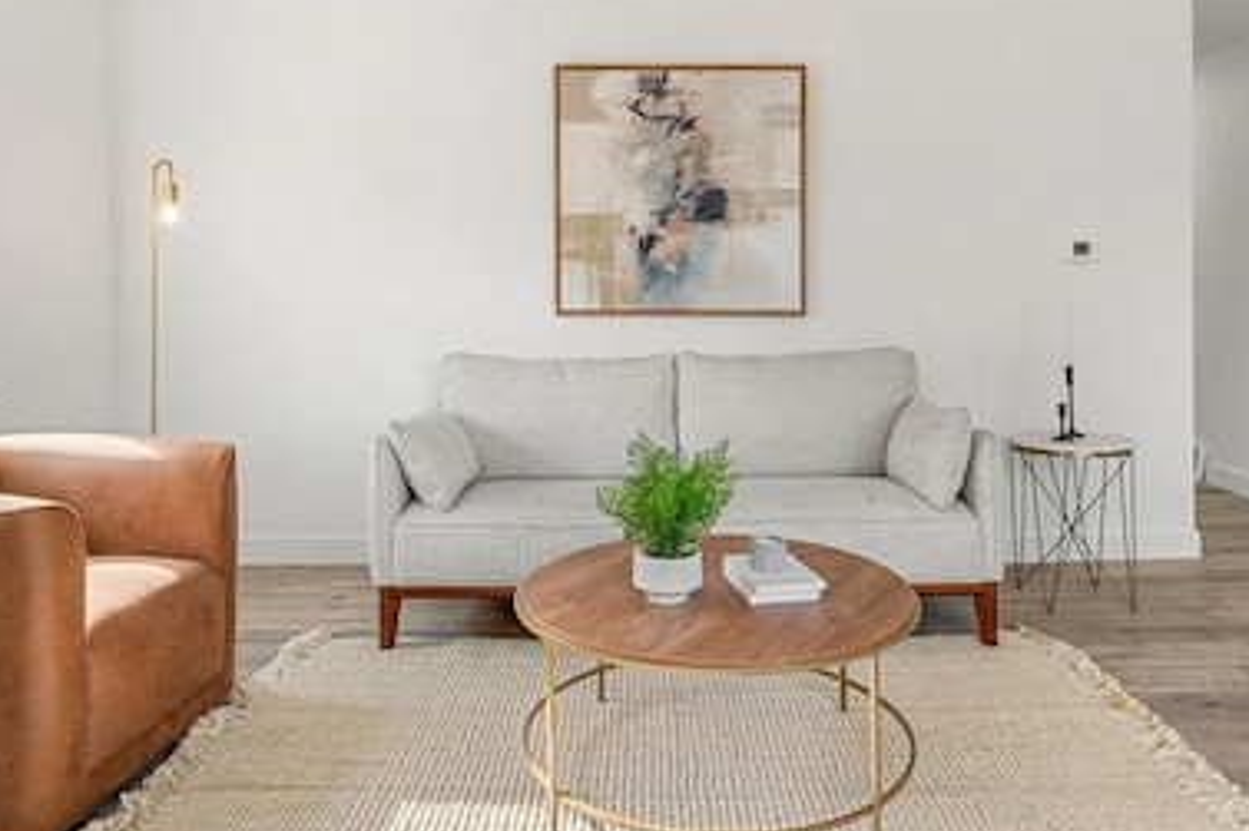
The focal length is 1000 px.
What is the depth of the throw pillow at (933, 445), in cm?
336.2
